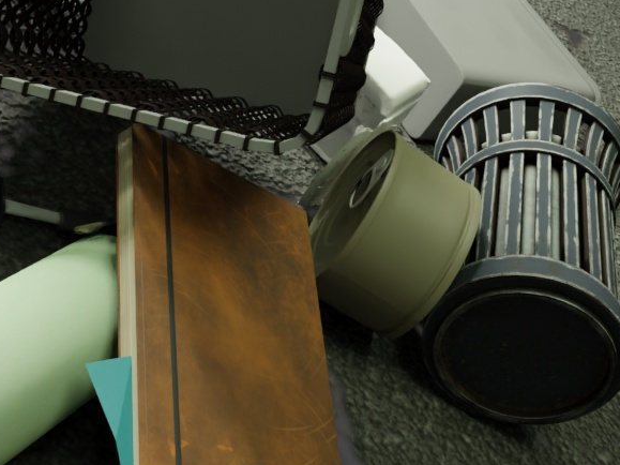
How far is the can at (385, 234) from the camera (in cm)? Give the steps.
Opposite edges: (438, 163), (333, 308)
Actual size ~ 12.5 cm
Size in pixels = sqrt((438 - 333)**2 + (308 - 163)**2) = 179 px
Focal length ~ 980 px
Depth = focal length * actual size / size in pixels = 980 * 12.5 / 179 = 68.4 cm
